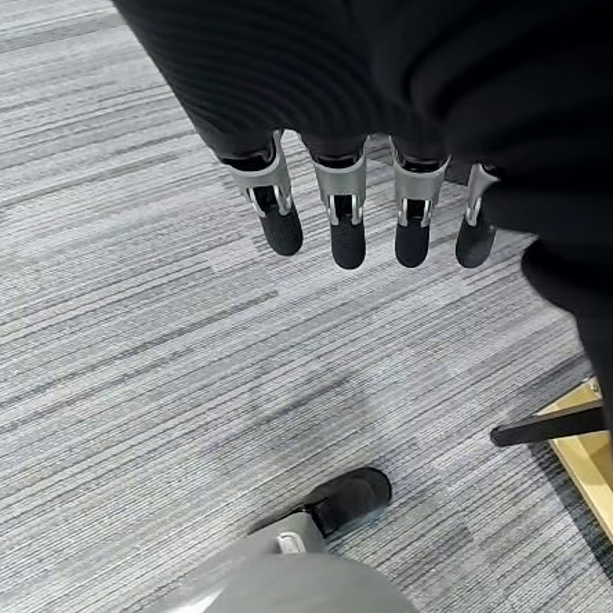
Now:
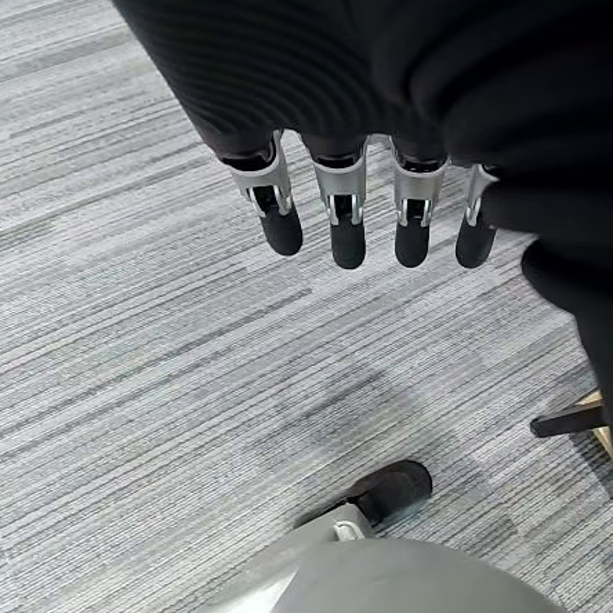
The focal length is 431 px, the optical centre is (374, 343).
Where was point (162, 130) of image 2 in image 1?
[130, 121]
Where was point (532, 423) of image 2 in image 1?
[492, 432]
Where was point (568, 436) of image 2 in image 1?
[526, 446]
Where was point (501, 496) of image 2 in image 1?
[459, 504]
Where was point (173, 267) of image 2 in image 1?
[134, 263]
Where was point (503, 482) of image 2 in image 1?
[461, 490]
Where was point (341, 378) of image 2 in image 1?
[305, 383]
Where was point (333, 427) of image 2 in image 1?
[294, 432]
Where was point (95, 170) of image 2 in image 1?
[57, 159]
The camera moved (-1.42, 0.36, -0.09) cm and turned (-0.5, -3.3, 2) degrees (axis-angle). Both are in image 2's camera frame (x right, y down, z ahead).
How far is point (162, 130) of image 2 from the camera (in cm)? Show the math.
Match in image 1: (130, 121)
Lens distortion: small
Without the rotation = (130, 121) rotated by (0.5, 3.3, -2) degrees = (153, 131)
Disparity in x = 153 − 162 = -9 px, too small to triangulate
Depth by eye ≈ 69.5 cm
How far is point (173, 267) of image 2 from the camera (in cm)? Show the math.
Match in image 1: (134, 263)
Lens distortion: small
Without the rotation = (134, 263) rotated by (0.5, 3.3, -2) degrees = (163, 269)
Disparity in x = 163 − 173 = -10 px
Pixels from centre = 163 − 374 = -211 px
Depth = (focal length × move right − pixels from centre × move ahead) ÷ disparity = (431 × (-1.42) − (-211) × (-0.09)) ÷ (-10) = (-612.02 − 18.99) ÷ (-10) = -631.01 ÷ (-10) = 63.1 cm
